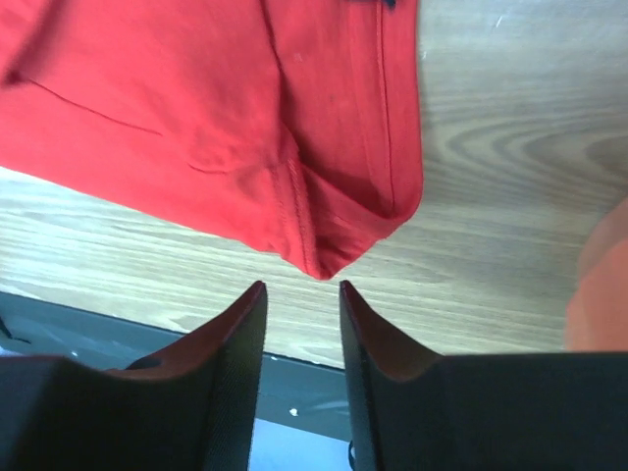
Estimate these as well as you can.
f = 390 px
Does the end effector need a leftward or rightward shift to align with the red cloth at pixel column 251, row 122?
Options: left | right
left
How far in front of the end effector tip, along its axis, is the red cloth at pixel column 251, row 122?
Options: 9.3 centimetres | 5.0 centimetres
5.0 centimetres
